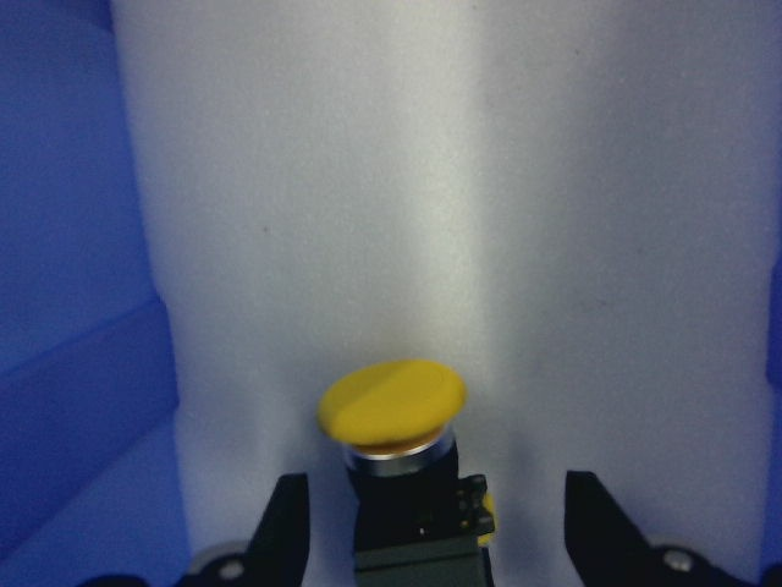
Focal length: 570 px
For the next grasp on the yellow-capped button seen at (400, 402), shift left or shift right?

Left for the yellow-capped button seen at (400, 402).

